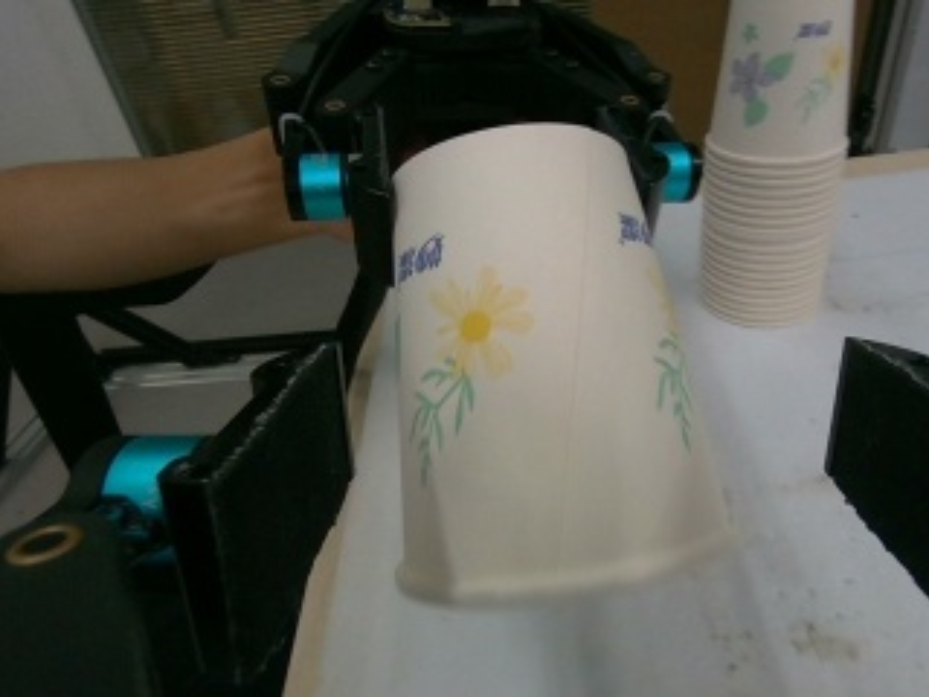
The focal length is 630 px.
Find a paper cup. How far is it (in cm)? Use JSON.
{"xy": [561, 500], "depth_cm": 10.1}
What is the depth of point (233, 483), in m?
0.068
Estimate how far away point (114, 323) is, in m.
1.350
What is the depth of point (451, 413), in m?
0.110
